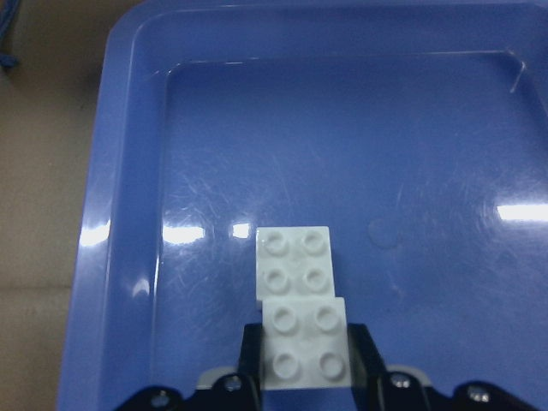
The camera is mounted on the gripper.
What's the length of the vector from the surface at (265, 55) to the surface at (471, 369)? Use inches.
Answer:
7.8 inches
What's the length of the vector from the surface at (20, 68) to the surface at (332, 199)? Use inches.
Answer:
8.0 inches
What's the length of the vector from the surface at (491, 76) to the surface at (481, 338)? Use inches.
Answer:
6.1 inches
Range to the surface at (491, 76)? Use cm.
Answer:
23.9 centimetres
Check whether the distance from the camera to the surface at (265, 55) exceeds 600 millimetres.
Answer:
No
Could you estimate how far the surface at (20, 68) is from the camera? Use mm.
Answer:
238 millimetres
